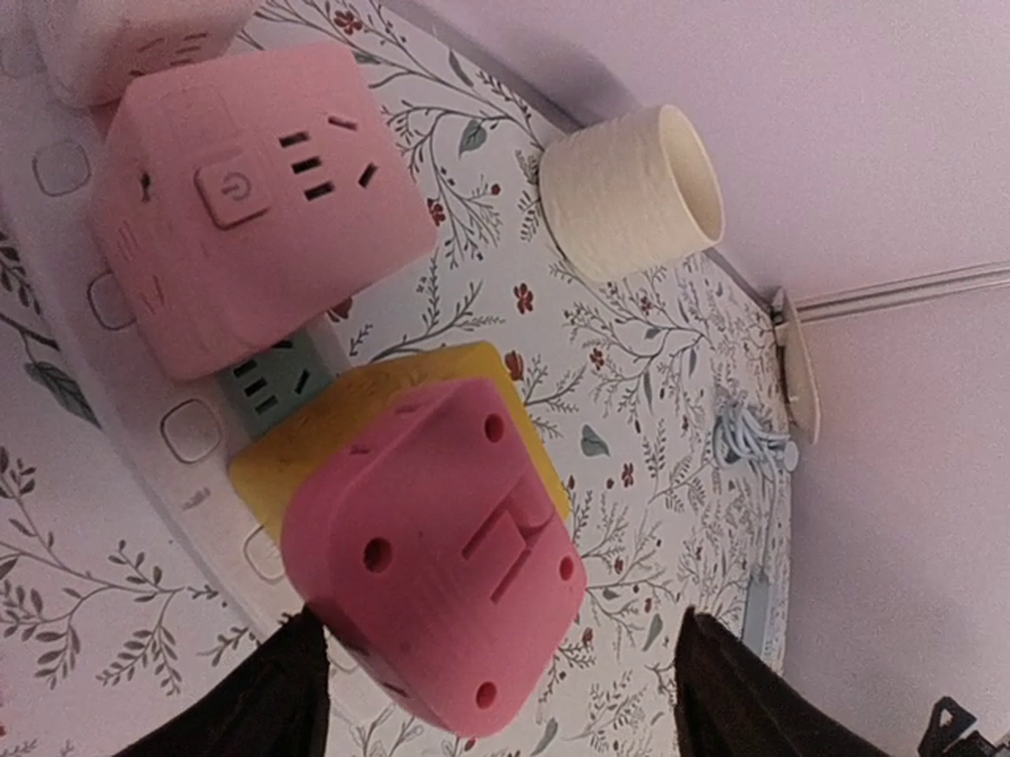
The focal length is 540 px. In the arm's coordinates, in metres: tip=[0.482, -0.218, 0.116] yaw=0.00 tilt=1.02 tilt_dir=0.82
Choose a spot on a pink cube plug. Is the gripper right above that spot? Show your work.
Pink cube plug: pixel (426, 544)
Spot straight below the gripper: (491, 640)
Gap right in the picture ≈ -0.017 m
Gap up in the picture ≈ 0.021 m
Picture right, in the arm's axes = (cos(yaw), sin(yaw)) = (cos(0.00), sin(0.00)) = (1.000, 0.000)
Picture up, in the arm's axes = (-sin(yaw), cos(yaw)) = (0.000, 1.000)
Move = gap right × picture right + gap up × picture up = -0.017 × (1.000, 0.000) + 0.021 × (0.000, 1.000) = (-0.017, 0.021) m
Target = tip + move = (0.482, -0.218) + (-0.017, 0.021) = (0.465, -0.197) m
Length of the move = √((-0.017)² + 0.021²) = 0.027 m
Lined up (within 0.02 m)? 0.027 ≥ 0.02, so no
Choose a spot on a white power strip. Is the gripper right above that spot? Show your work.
White power strip: pixel (177, 432)
Spot straight below the gripper: (491, 640)
Gap right in the picture ≈ -0.041 m
Gap up in the picture ≈ 0.042 m
Picture right, in the arm's axes = (cos(yaw), sin(yaw)) = (cos(0.00), sin(0.00)) = (1.000, 0.000)
Picture up, in the arm's axes = (-sin(yaw), cos(yaw)) = (0.000, 1.000)
Move = gap right × picture right + gap up × picture up = -0.041 × (1.000, 0.000) + 0.042 × (0.000, 1.000) = (-0.041, 0.042) m
Target = tip + move = (0.482, -0.218) + (-0.041, 0.042) = (0.441, -0.176) m
Length of the move = √((-0.041)² + 0.042²) = 0.059 m
Lined up (within 0.02 m)? 0.059 ≥ 0.02, so no
